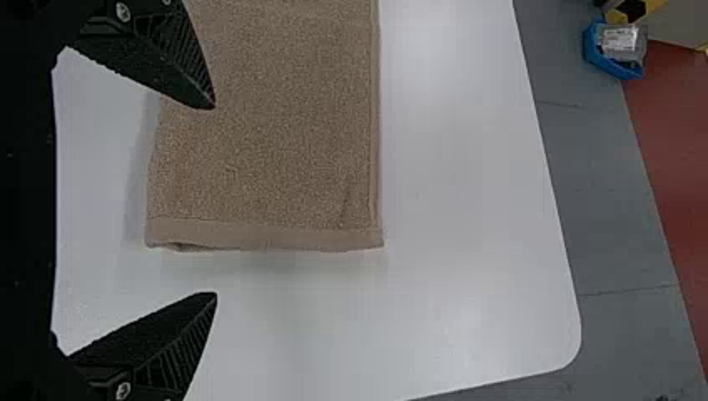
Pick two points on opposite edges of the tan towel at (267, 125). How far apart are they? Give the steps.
Actual size ~ 16.5 cm
Edges: (157, 125), (376, 125)
Size in the image = 376 - 157 = 219 px
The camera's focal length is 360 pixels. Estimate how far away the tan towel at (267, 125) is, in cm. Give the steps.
Distance from the camera = focal length * actual size / size in the image = 360 * 16.5 / 219 = 27.1 cm
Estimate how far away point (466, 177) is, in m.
0.338
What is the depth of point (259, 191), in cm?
26.5
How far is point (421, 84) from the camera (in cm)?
34.8
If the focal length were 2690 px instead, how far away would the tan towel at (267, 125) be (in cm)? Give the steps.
Distance from the camera = focal length * actual size / size in the image = 2690 * 16.5 / 219 = 202.7 cm
